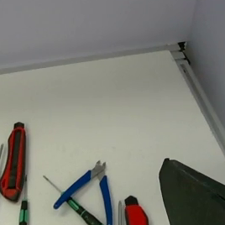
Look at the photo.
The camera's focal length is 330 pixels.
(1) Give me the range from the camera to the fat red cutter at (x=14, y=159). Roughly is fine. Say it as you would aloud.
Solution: Fifty-four centimetres
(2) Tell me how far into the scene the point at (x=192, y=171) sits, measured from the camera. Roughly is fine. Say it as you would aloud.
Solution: Thirteen centimetres
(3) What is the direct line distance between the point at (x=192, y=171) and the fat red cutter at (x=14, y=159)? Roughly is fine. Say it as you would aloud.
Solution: Forty-six centimetres
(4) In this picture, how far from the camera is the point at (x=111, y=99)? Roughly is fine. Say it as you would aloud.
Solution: Sixty-six centimetres
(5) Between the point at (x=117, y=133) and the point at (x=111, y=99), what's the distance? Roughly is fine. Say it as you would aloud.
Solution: Eight centimetres
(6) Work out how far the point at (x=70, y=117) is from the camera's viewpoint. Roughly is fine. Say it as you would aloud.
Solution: Sixty-three centimetres
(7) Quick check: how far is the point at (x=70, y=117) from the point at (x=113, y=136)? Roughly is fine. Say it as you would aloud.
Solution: Nine centimetres
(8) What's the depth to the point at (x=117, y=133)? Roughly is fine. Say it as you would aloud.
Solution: Sixty-one centimetres
